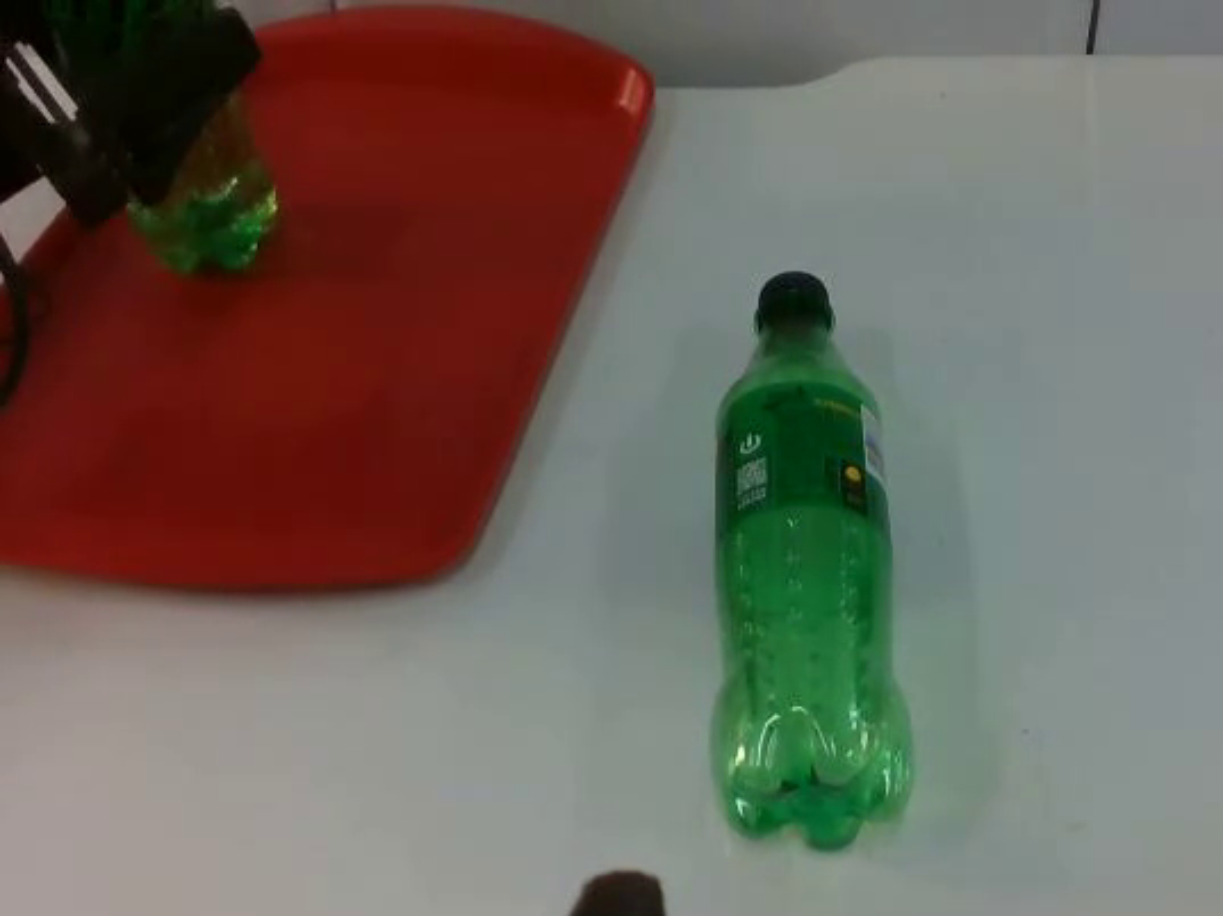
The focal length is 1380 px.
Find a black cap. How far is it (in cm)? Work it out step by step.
Position in the image: (791, 297)
Opposite edges: (758, 302), (827, 300)
Size in the image = √((827 − 758)² + (302 − 300)²) = 69 px
Physical size ≈ 2.7 cm
Distance = focal length × physical size ÷ size in the image = 1380 × 2.7 ÷ 69 = 54.0 cm
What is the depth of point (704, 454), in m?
0.552
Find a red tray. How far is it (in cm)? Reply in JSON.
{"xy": [306, 422], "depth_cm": 57.5}
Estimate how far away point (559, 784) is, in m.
0.457
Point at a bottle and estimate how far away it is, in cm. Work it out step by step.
Position in the image: (811, 728)
Opposite edges: (718, 561), (889, 561)
Size in the image = 889 − 718 = 171 px
Physical size ≈ 5.6 cm
Distance = focal length × physical size ÷ size in the image = 1380 × 5.6 ÷ 171 = 45.2 cm
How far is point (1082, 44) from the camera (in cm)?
71.3
